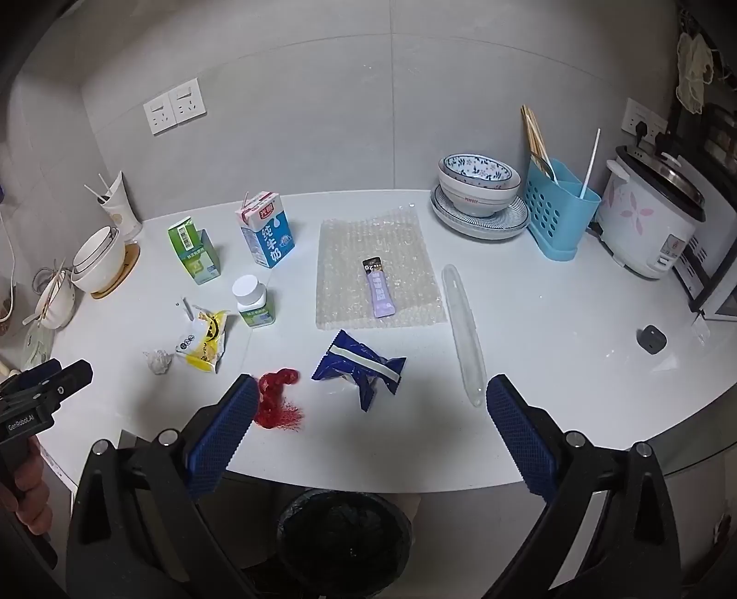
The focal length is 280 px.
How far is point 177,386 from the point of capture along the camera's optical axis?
31.3 cm

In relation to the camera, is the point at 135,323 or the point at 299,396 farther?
the point at 135,323

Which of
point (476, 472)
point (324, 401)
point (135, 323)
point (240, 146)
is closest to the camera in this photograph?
point (476, 472)

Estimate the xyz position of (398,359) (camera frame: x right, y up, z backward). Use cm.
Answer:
(2.6, -6.7, -32.3)

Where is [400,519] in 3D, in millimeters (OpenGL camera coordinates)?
(51, -447, -453)

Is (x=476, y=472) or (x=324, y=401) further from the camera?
(x=324, y=401)

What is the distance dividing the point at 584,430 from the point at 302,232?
54.3 centimetres

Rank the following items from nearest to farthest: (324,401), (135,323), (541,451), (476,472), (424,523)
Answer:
(541,451)
(476,472)
(324,401)
(135,323)
(424,523)

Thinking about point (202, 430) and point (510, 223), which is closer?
point (202, 430)

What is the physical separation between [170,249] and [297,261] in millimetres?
343

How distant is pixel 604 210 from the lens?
0.427 m

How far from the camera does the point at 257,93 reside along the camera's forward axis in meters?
0.396

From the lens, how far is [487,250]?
448 mm

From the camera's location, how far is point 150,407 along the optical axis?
0.290 metres

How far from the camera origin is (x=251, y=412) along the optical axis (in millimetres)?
92

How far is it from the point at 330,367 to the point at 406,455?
12.5 centimetres

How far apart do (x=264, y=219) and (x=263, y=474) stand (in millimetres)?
343

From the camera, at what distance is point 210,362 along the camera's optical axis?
1.066 feet

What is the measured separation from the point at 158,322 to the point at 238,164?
37.0 cm

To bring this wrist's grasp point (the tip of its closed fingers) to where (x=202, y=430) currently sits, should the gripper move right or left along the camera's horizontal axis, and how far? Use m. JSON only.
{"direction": "left", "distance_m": 0.050}

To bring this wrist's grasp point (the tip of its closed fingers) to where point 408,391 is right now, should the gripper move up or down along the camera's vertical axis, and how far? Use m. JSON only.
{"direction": "down", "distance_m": 0.066}

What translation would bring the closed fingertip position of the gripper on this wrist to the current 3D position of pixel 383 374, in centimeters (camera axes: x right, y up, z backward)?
(0.8, -4.3, -17.3)

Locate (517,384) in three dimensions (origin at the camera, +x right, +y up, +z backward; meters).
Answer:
(0.171, -0.100, -0.302)

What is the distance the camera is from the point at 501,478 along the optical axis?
23.6cm

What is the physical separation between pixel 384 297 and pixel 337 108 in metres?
0.364

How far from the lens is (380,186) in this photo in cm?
57.0

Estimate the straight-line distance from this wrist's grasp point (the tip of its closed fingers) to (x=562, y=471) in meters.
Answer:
0.091
